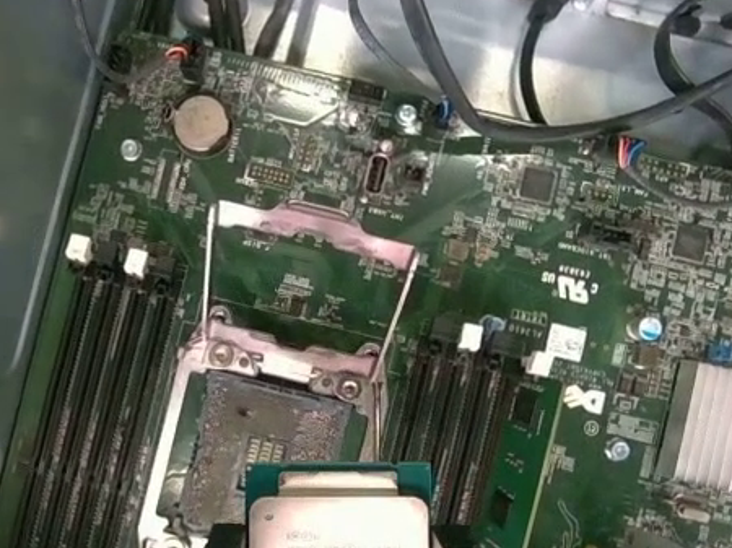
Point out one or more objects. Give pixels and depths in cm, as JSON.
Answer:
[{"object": "open socket", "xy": [254, 438], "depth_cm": 22.1}, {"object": "green motherboard", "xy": [503, 275], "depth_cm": 23.7}, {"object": "cpu cover", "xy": [339, 231], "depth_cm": 23.3}]

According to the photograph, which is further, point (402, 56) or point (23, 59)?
point (402, 56)

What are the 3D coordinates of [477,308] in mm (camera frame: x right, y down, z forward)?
(39, 12, 235)

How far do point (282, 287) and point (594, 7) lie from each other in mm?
162

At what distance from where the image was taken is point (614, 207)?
9.53 inches

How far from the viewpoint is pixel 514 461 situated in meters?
0.21

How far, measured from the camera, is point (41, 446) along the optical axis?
217 mm

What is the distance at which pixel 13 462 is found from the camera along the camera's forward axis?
8.50 inches

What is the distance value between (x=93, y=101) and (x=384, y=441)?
0.16 metres

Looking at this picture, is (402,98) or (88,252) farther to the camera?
(402,98)

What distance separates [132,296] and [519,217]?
141mm

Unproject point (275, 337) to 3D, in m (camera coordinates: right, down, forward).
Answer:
(-0.032, 0.023, 0.229)

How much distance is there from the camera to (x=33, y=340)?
220mm

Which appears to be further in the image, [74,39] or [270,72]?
[270,72]

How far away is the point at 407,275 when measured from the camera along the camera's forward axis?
0.23m

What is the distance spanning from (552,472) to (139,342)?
154 mm

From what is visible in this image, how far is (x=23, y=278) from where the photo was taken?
0.681 ft

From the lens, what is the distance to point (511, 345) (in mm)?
222
